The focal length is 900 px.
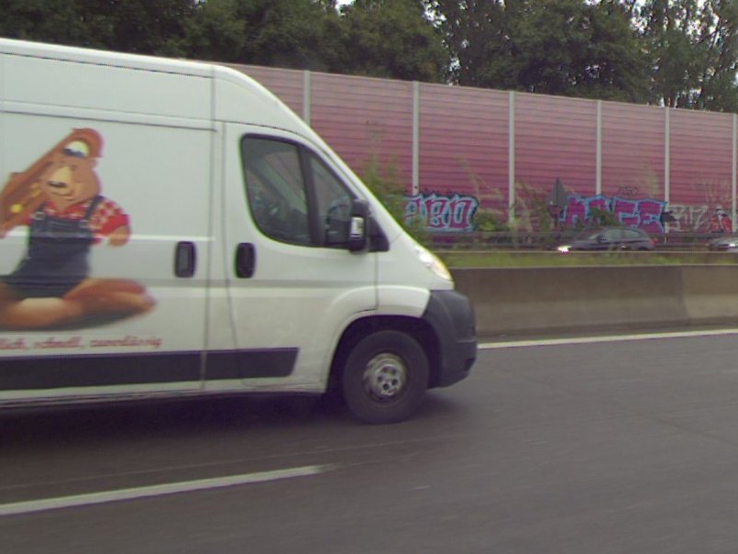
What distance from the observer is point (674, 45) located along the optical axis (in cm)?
4138

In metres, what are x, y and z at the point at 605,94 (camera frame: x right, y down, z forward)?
(9.61, -7.08, 35.32)

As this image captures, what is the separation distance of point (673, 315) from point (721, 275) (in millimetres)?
1206

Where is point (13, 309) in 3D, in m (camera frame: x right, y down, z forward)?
(-2.02, 0.17, 5.70)

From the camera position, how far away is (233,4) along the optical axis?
115 ft

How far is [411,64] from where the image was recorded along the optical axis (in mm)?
35464

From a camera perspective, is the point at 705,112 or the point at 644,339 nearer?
the point at 644,339

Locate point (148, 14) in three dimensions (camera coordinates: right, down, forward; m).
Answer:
(-7.58, -8.93, 33.03)

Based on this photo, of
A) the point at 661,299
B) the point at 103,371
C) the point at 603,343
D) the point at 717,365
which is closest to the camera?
the point at 103,371

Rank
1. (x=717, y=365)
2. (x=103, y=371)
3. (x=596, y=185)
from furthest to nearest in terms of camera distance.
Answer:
(x=596, y=185) → (x=717, y=365) → (x=103, y=371)

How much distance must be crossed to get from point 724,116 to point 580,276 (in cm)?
2943

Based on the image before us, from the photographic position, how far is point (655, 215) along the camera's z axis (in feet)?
120

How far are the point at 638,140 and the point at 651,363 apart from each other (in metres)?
29.4

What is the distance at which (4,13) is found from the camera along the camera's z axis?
3022 centimetres

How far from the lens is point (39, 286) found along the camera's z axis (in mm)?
5764

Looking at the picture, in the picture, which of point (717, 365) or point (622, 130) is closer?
point (717, 365)

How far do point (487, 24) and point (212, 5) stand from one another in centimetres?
2019

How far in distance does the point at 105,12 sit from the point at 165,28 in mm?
4815

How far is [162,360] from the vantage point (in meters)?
6.08

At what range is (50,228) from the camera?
5814 mm

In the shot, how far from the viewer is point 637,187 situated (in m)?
36.1

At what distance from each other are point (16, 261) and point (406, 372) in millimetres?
3756
